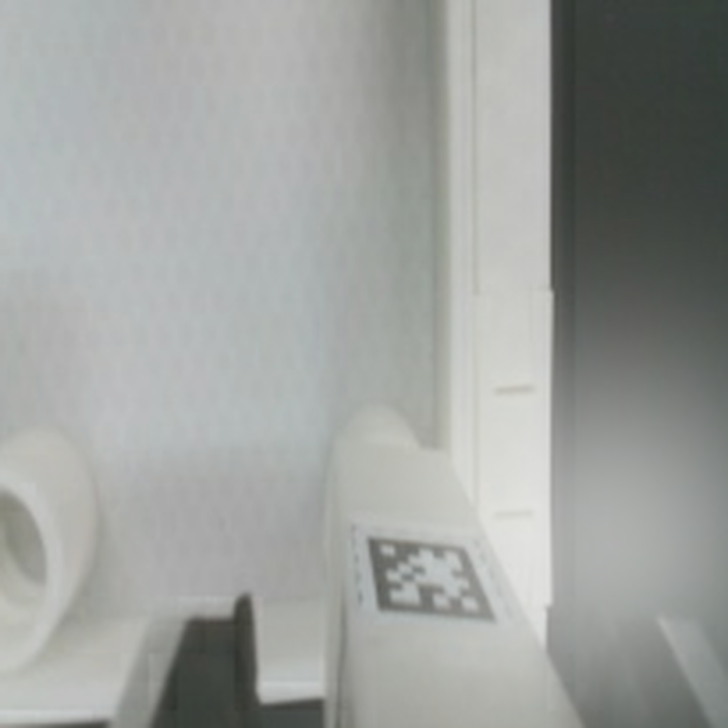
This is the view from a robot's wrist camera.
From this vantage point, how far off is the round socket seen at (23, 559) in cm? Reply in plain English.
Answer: Around 17.5 cm.
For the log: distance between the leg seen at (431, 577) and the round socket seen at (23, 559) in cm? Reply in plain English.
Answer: 14.1 cm or so.
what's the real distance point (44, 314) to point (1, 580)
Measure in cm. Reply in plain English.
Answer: approx 4.5 cm
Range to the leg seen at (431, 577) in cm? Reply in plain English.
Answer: Approximately 9.5 cm.
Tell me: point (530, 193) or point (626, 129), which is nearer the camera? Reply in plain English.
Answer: Point (530, 193) is closest.
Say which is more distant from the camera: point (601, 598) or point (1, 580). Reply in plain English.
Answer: Point (601, 598) is the farther one.
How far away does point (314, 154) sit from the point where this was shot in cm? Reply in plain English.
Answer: Close to 17.4 cm.
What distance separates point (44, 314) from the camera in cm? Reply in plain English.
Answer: It's about 17.1 cm away.
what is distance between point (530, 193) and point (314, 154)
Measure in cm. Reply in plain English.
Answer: The distance is about 6.5 cm.
